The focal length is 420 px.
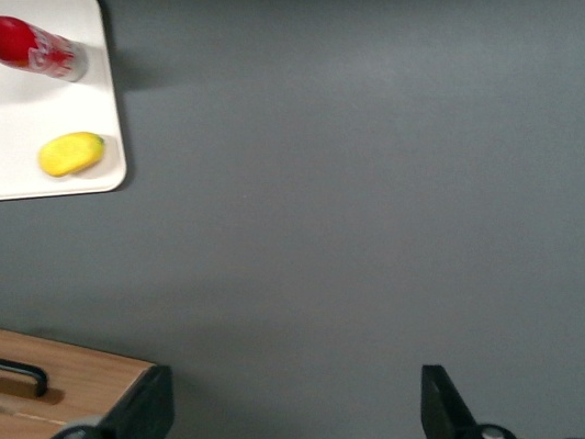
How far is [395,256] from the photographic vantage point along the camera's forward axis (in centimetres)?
61.0

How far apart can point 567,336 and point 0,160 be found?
86.6 centimetres

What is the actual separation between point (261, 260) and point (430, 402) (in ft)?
1.65

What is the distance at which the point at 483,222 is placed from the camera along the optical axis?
1.962ft

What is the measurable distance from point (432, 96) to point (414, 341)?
36.3 cm

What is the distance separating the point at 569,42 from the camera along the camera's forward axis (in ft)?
1.80

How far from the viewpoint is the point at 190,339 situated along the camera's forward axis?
638 millimetres

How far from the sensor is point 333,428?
66.3 centimetres

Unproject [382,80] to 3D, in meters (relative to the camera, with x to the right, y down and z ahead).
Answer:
(0.121, -0.187, 0.565)

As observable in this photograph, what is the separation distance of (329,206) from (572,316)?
0.42 metres

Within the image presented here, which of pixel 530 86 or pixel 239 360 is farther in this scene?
pixel 239 360

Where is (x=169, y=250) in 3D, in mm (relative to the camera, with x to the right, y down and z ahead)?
(-175, 45, 614)

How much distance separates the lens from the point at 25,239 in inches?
24.19

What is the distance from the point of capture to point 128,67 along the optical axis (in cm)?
56.9

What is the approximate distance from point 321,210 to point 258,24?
258 mm

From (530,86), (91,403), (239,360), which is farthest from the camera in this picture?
(239,360)

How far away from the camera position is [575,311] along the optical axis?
24.42 inches

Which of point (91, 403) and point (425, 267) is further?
point (425, 267)

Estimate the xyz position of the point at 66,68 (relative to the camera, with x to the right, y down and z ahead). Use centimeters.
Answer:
(-27.3, -18.3, 52.9)

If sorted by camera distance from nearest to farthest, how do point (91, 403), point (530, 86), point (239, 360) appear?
point (91, 403) → point (530, 86) → point (239, 360)

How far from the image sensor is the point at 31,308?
0.63m

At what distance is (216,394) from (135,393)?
0.58 m
